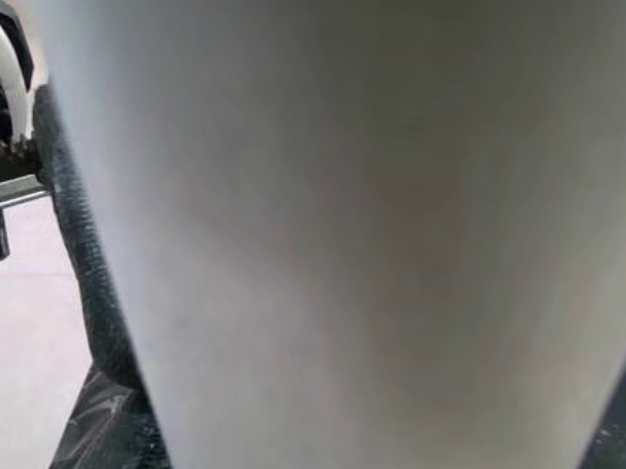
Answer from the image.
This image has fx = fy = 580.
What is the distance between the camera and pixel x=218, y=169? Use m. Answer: ~0.05 m
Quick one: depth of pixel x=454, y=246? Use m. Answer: ~0.05 m
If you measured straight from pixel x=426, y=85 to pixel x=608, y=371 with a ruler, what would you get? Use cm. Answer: ~4 cm
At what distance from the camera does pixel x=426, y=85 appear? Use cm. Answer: ~4 cm
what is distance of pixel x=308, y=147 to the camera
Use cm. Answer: ~4 cm
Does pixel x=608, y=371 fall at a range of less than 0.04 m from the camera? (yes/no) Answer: No
